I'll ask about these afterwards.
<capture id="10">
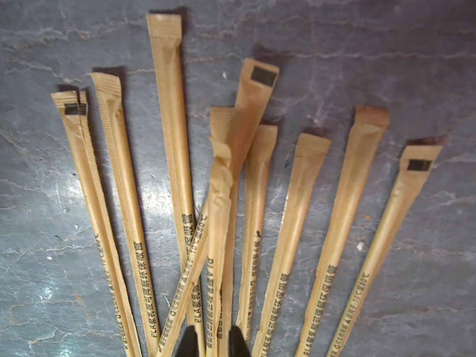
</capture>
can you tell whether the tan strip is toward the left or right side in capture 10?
left
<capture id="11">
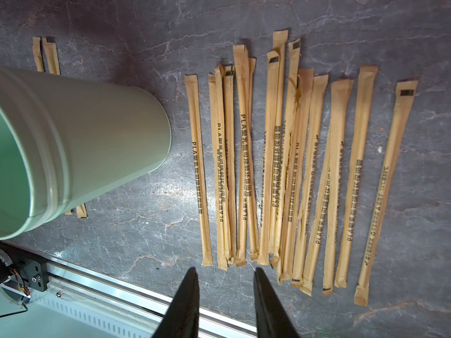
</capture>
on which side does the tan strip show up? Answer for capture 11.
right
